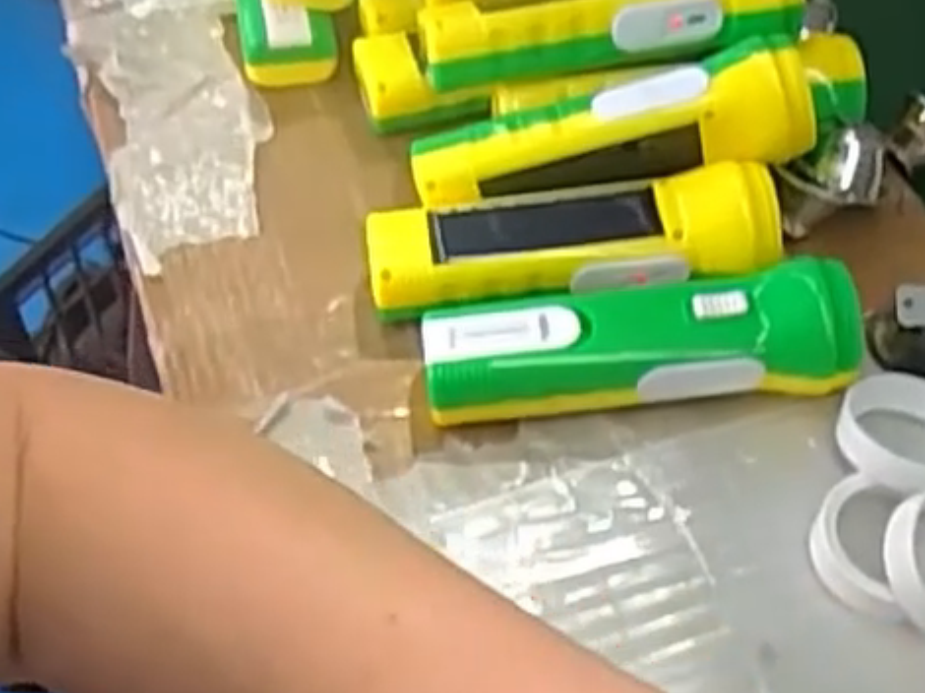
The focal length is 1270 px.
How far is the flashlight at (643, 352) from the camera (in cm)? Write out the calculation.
Edge pixels: (424, 358), (865, 321)
Physical span: about 16.8 cm
Apparent span = sqrt((865 - 424)^2 + (358 - 321)^2) = 443 px
Distance from the camera = focal length * physical span / apparent span = 1270 * 16.8 / 443 = 48.2 cm
